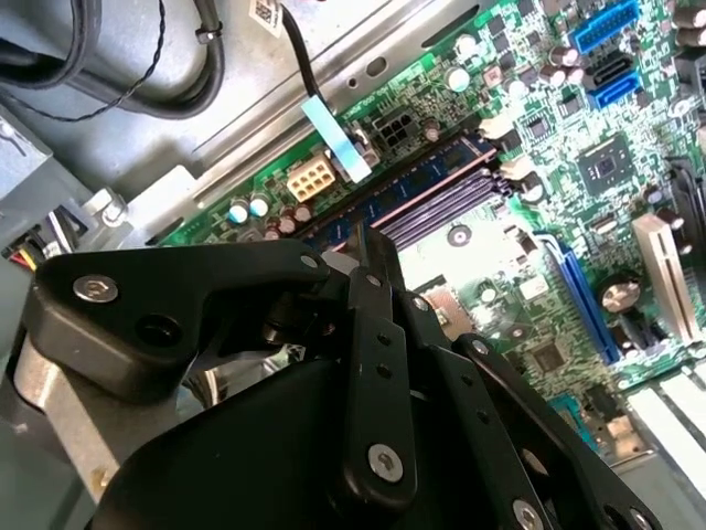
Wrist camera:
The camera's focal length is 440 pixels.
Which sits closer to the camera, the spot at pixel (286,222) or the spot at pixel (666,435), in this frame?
The spot at pixel (286,222).
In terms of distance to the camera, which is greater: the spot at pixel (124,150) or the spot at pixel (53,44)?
The spot at pixel (124,150).
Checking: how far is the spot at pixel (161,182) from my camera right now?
7.6 in.
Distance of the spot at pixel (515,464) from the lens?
2.9 in.
